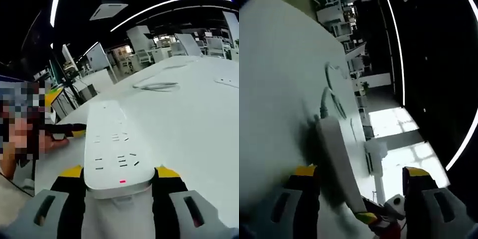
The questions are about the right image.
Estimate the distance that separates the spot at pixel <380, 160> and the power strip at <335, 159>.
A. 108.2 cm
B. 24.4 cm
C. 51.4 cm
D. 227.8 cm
A.
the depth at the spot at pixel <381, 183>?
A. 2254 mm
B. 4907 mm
A.
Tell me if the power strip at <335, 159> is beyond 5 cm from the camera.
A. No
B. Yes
B.
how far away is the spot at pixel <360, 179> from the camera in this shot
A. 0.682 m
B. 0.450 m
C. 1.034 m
B.
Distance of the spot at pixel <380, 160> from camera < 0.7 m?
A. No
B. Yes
A.
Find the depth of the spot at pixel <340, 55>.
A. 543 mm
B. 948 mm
A.
